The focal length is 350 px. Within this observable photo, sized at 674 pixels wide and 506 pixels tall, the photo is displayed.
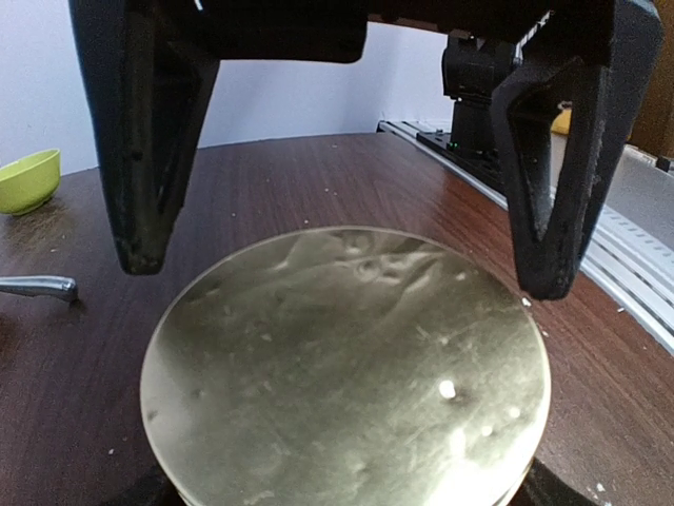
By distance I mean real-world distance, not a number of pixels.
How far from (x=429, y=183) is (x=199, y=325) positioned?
0.292 m

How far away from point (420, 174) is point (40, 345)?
34.7 cm

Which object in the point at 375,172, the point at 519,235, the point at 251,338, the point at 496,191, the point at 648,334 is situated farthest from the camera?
the point at 375,172

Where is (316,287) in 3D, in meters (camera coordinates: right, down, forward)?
(-0.006, 0.005, 0.078)

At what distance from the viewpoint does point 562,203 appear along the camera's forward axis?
0.232 ft

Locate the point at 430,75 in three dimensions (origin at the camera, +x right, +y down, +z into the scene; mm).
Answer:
(144, -321, 535)

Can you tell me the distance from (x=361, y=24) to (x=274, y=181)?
9.84 inches

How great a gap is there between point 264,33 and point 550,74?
82 mm

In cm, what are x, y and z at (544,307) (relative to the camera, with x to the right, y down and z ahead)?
(11.2, 2.4, 17.7)

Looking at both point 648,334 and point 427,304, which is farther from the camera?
point 648,334

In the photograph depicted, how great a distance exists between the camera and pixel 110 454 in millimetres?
102

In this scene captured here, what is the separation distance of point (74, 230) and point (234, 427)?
30.8 cm

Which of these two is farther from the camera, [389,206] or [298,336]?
[389,206]

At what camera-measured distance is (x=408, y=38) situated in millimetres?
487

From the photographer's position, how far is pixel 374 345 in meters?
0.065

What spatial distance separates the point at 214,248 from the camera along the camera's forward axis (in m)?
0.226

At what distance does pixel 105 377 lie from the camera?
0.432 ft

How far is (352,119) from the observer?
0.548 m

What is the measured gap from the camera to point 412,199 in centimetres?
29.3

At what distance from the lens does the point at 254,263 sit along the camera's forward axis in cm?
8.6

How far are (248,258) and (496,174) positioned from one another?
318 millimetres

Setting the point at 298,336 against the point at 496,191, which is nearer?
the point at 298,336

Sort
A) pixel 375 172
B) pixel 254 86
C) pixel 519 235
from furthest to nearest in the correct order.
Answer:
pixel 254 86
pixel 375 172
pixel 519 235
